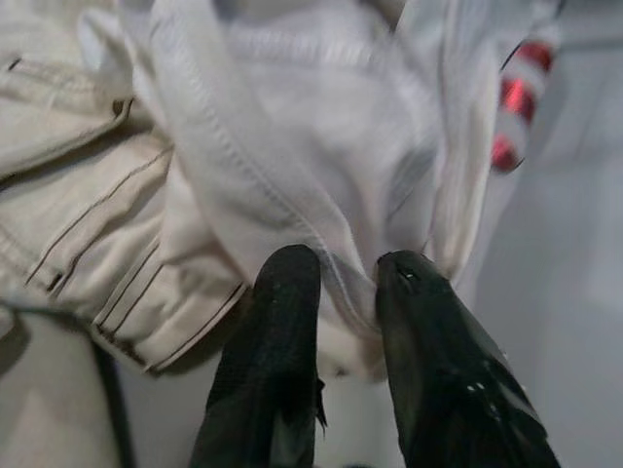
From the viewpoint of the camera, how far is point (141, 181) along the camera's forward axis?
0.153 metres

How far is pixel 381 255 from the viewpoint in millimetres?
100

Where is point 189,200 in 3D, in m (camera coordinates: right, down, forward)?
(-0.035, -0.011, 0.112)

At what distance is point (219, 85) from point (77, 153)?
11.9 cm

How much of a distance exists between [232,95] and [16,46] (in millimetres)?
208

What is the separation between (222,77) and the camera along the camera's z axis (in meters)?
0.090

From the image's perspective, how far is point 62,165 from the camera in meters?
0.171

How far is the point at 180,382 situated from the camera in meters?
0.183

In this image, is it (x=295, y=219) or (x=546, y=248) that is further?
(x=546, y=248)

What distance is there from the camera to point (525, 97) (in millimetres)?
147

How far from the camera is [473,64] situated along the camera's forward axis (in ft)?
0.382

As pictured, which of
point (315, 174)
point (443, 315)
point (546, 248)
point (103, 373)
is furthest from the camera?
point (103, 373)

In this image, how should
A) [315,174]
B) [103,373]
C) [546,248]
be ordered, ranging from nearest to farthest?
[315,174], [546,248], [103,373]

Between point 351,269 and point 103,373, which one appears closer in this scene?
point 351,269

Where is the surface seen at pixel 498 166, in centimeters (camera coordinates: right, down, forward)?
(6.9, -2.7, 14.4)

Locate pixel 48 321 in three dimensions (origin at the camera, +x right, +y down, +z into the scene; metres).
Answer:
(-0.119, 0.037, 0.178)

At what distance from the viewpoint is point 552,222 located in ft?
0.465

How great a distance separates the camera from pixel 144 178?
0.153 m

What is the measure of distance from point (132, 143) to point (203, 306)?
3.11 inches

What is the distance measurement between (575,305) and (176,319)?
0.142 meters

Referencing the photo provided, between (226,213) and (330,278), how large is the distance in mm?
31

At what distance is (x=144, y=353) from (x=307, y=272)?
10.6 centimetres
